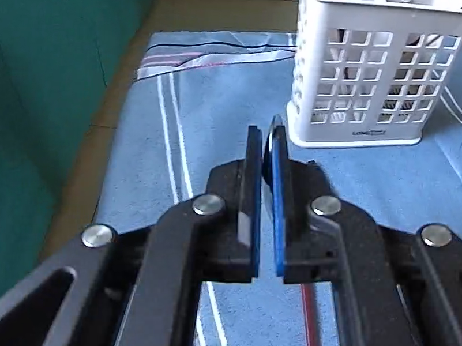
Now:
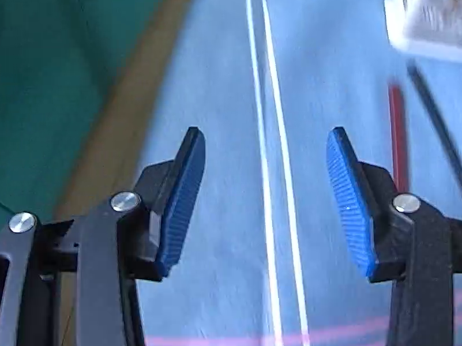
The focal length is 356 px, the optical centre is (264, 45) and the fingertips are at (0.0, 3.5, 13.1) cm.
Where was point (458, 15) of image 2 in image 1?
[349, 113]
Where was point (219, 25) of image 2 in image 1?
[142, 147]
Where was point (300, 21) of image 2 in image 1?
[210, 137]
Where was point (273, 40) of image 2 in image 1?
[187, 159]
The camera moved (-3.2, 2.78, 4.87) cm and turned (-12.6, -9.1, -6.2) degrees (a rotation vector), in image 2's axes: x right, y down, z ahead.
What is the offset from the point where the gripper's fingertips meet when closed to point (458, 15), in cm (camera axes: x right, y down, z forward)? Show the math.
In image 1: (349, 113)
Lens distortion: too large to triangulate
Depth ≈ 24.6 cm
Right of the camera ≈ 15.1 cm
Down from the camera ≈ -2.3 cm
Offset = (right, down, depth) - fingertips = (15.1, -2.3, 24.6) - (0.0, 3.5, 13.1) = (15.1, -5.8, 11.5) cm
Would closing now pinch that exact spot? no
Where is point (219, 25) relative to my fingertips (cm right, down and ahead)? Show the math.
In image 1: (142, 147)
Lens distortion: too large to triangulate
Depth ≈ 28.4 cm
Right of the camera = (x - centre x) · depth / focal length = (219 - 264) · 28.4 / 356 = -3.6 cm
Down from the camera = (y - centre y) · depth / focal length = (25 - 45) · 28.4 / 356 = -1.6 cm
Offset = (right, down, depth) - fingertips = (-3.6, -1.6, 28.4) - (0.0, 3.5, 13.1) = (-3.6, -5.1, 15.3) cm
Would closing now pinch that exact spot? no
